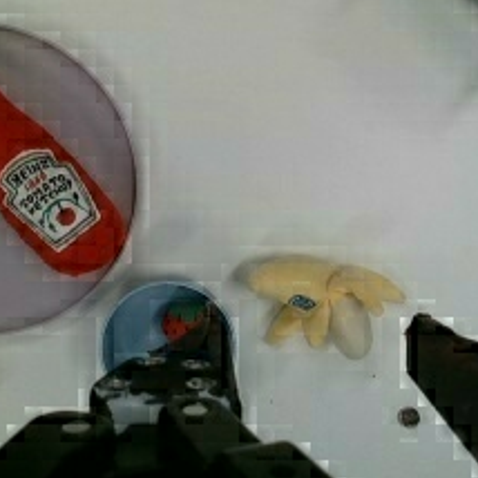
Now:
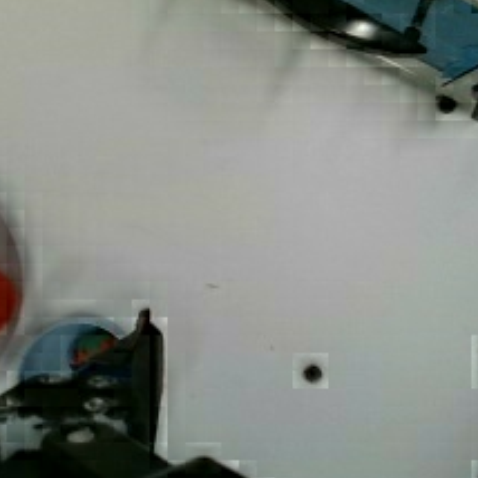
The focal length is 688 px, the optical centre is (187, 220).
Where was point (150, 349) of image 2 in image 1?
on the gripper
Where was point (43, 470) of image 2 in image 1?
on the gripper
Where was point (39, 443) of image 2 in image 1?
on the gripper
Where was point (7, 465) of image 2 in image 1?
on the gripper
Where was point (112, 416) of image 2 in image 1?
on the gripper
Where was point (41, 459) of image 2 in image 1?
on the gripper
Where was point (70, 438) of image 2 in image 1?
on the gripper
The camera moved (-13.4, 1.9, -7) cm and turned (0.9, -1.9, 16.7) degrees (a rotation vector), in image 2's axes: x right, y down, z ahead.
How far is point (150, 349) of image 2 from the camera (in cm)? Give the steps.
Same point in image 1: it moves with the camera, so can't triangulate
Estimated depth ≈ 14.1 cm
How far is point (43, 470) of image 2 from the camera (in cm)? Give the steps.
Same point in image 1: it moves with the camera, so can't triangulate
Estimated depth ≈ 10.0 cm
